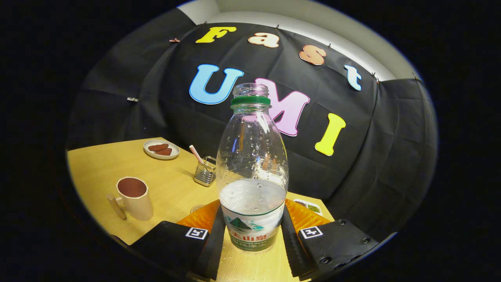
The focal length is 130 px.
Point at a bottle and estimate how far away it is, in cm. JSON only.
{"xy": [251, 161], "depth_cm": 9.1}
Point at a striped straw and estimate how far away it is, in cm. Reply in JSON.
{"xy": [192, 148], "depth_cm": 38.7}
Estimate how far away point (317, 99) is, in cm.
65.4
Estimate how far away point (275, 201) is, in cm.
9.3
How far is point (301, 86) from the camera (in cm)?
64.6
